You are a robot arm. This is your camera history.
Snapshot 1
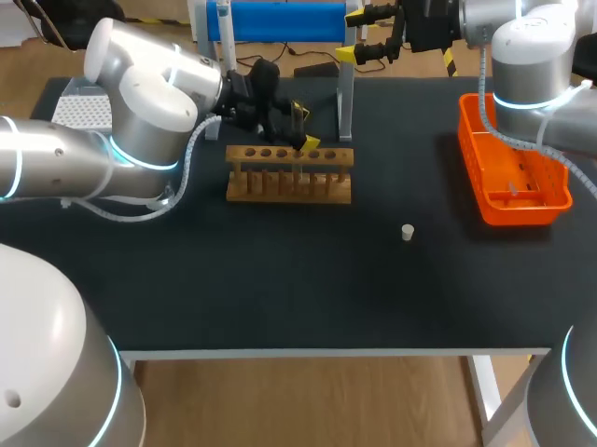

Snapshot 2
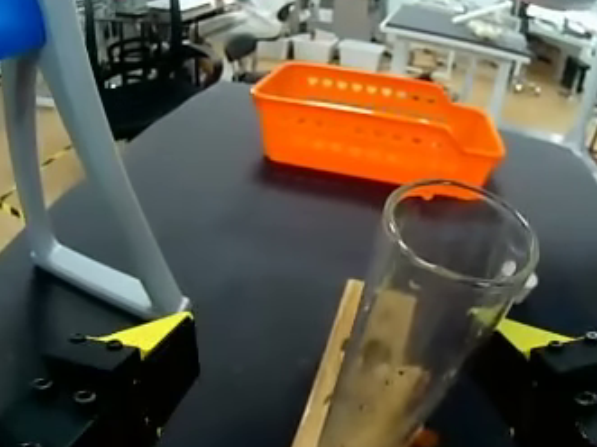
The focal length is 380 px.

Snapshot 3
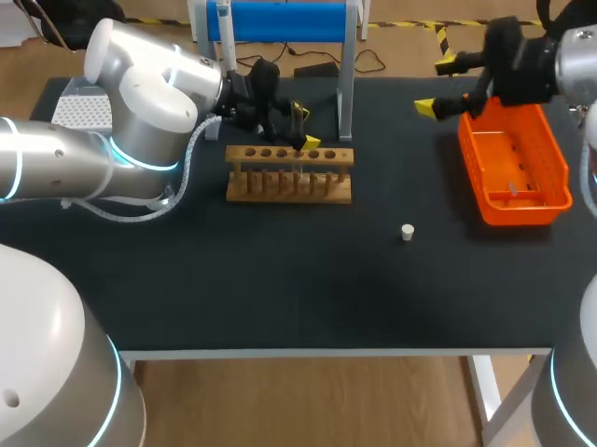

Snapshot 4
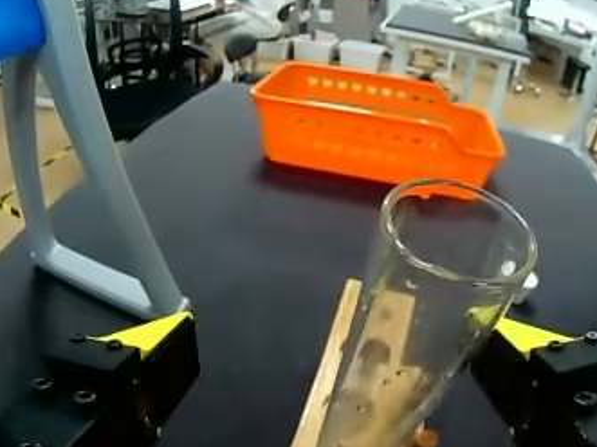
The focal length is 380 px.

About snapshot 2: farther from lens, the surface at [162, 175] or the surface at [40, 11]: the surface at [162, 175]
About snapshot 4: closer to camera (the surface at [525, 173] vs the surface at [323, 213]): the surface at [323, 213]
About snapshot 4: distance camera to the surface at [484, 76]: 365.5 centimetres
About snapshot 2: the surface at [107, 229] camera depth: 34.5 centimetres
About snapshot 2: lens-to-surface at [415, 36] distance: 145.1 centimetres
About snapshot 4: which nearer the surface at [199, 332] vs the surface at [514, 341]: the surface at [514, 341]
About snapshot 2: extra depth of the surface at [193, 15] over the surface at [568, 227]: 134.8 centimetres
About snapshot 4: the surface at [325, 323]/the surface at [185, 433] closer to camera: the surface at [185, 433]
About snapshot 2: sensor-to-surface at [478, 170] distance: 38.9 centimetres
